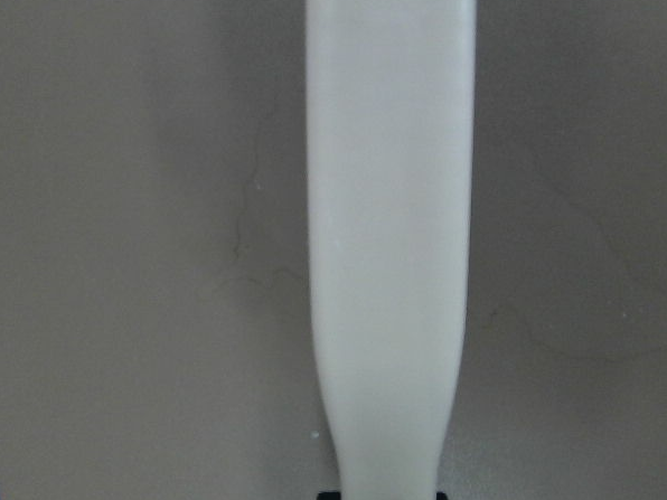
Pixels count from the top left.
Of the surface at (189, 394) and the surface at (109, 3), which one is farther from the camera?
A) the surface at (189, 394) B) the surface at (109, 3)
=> A)
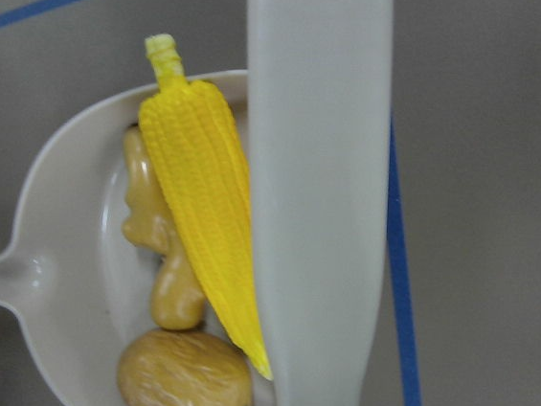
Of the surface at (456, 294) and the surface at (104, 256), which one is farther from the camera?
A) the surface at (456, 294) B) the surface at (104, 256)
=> B)
